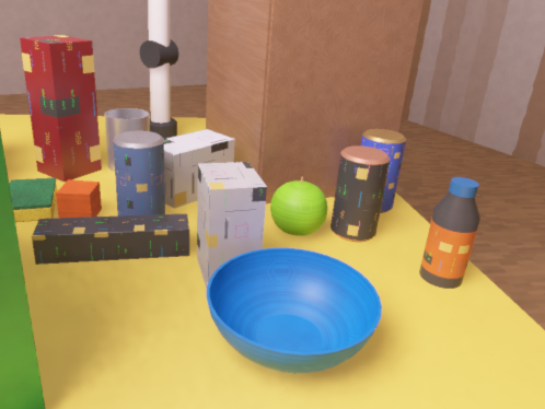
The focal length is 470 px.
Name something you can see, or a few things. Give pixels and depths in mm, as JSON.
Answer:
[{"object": "bottle", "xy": [451, 235], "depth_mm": 548}, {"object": "block", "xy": [79, 199], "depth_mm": 637}, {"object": "box", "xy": [228, 213], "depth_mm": 497}]

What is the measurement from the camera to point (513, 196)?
2523mm

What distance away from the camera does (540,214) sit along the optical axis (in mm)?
2328

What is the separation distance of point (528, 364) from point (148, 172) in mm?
481

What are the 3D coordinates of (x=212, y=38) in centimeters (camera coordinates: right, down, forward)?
(-11.5, -31.9, 90.0)

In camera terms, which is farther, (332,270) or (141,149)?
(141,149)

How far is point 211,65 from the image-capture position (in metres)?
0.924

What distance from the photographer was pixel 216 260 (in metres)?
0.517

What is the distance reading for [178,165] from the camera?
2.266 ft

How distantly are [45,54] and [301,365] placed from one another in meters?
0.587

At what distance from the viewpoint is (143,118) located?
2.633ft

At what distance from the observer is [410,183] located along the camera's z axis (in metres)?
2.582

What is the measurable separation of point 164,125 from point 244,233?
1.819 ft

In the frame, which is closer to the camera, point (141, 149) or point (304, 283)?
point (304, 283)

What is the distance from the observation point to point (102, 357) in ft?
1.418

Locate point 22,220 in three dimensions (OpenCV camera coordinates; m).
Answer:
(-0.341, 0.022, 0.640)

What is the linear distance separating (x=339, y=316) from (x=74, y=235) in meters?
0.315
